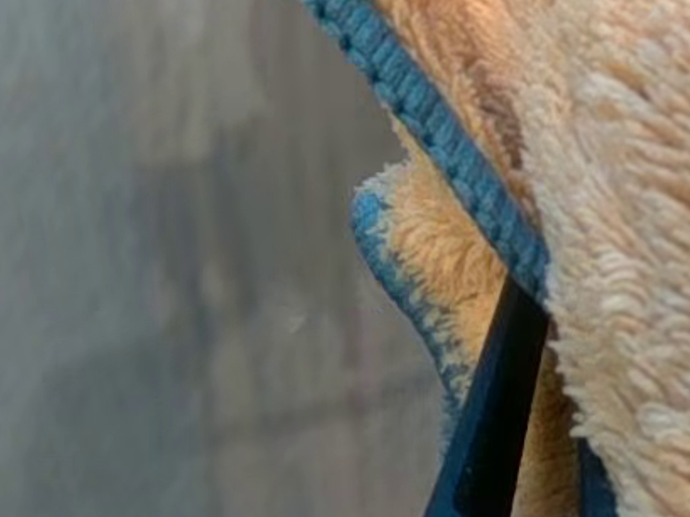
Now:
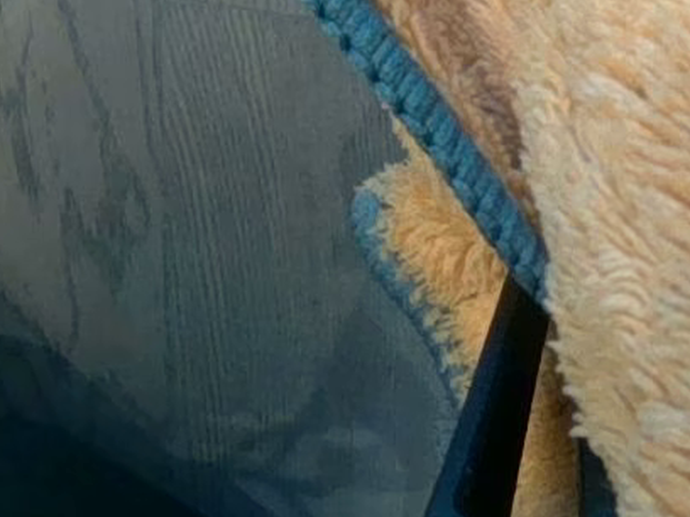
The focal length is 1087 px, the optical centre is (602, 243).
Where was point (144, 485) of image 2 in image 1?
out of view
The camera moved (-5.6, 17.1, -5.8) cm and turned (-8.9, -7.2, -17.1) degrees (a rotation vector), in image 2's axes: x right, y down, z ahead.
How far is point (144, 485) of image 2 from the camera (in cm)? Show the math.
Same point in image 1: out of view, so can't triangulate
Depth ≈ 50.4 cm
